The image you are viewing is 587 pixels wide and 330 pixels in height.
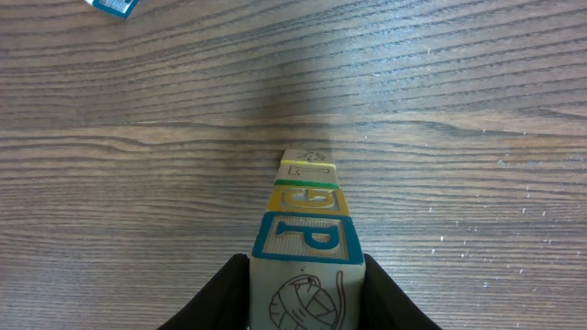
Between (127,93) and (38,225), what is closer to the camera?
(127,93)

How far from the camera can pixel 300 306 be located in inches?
3.12

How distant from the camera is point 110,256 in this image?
217 mm

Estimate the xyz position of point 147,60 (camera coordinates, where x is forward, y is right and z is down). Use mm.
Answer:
(182, -91, -65)

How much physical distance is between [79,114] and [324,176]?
168mm

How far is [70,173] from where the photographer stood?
0.667 ft

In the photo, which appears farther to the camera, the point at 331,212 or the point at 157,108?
the point at 157,108

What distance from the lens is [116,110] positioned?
191 mm

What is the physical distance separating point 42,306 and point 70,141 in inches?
5.51

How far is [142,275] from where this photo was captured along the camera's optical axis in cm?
22.0

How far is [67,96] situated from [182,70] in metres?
0.08

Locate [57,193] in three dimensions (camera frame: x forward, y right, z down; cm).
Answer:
(20.7, -16.7, 2.0)

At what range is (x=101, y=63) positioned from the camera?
184 millimetres

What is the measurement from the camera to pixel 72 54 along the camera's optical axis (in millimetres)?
184

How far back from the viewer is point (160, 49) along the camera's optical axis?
180 millimetres

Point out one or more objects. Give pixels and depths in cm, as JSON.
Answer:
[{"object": "tower", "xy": [308, 236], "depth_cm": 8.8}]

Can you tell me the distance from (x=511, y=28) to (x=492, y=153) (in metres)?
0.07

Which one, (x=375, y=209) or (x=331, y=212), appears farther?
(x=375, y=209)
